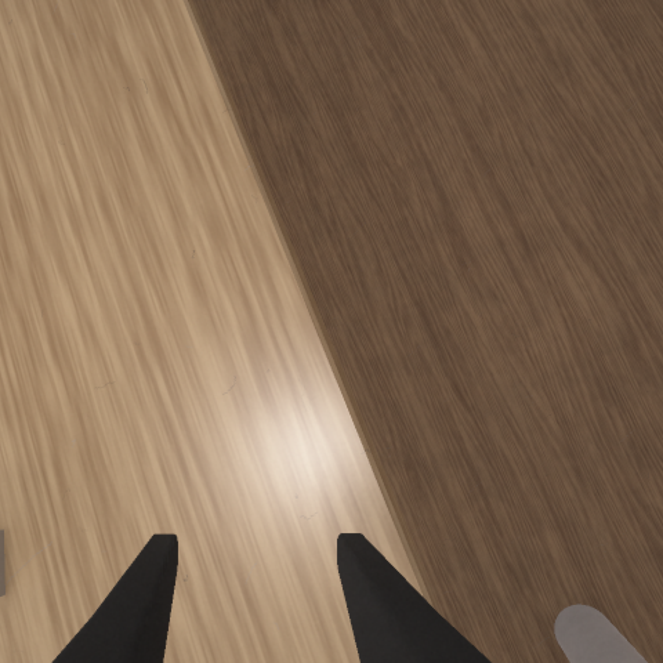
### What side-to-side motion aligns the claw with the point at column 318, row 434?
29 mm right

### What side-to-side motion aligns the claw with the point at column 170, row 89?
38 mm left

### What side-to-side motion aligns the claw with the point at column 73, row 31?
91 mm left

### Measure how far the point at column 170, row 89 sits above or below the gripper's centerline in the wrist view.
150 mm up

